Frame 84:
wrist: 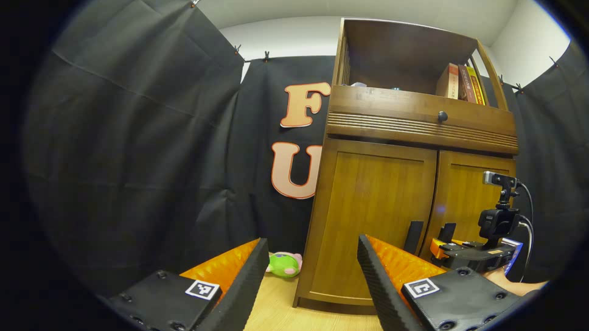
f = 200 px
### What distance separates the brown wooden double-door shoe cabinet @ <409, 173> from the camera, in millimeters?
around 413 mm

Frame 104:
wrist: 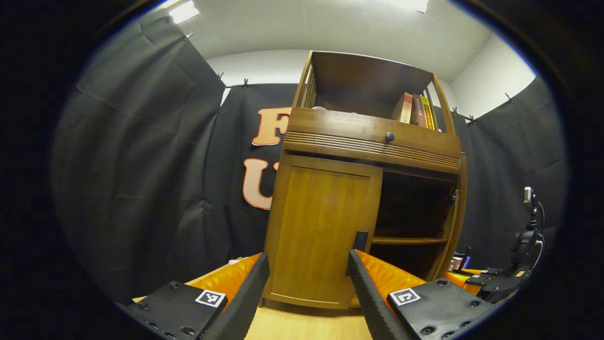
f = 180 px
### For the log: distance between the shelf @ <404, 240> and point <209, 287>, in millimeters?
around 519 mm

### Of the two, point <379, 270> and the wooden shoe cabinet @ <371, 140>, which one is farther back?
the wooden shoe cabinet @ <371, 140>

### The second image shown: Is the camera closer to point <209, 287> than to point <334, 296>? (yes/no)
yes

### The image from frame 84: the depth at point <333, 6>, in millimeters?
around 1518 mm

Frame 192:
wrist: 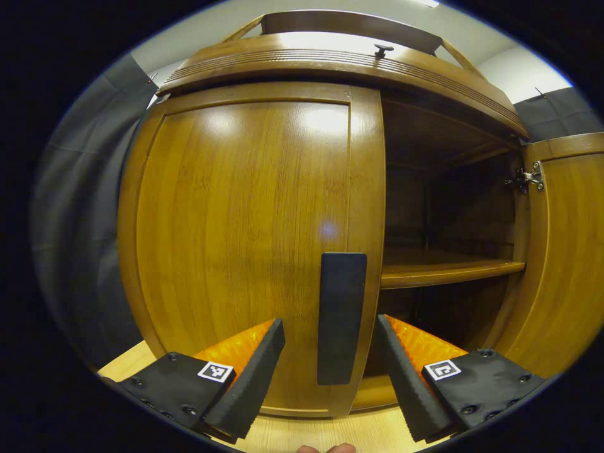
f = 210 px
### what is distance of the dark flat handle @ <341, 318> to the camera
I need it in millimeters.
around 130 mm

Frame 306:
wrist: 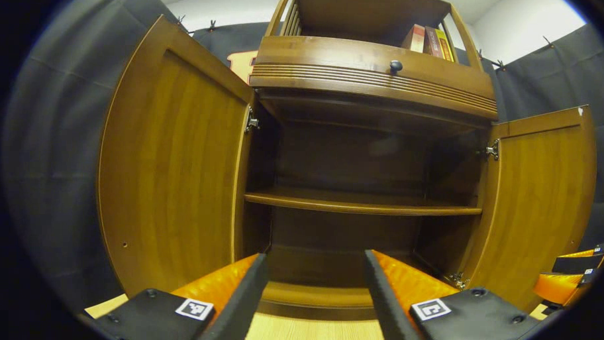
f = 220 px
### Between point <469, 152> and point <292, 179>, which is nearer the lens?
point <469, 152>

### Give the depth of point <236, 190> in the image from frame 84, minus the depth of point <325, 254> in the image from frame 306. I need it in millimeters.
335 mm

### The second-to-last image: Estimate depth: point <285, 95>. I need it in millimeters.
around 174 mm

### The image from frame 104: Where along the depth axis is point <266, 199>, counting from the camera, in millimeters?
around 1026 mm

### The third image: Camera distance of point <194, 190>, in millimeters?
around 182 mm

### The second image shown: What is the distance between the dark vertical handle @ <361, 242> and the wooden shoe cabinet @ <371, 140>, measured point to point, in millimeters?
around 313 mm

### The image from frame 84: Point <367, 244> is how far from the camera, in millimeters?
around 132 mm

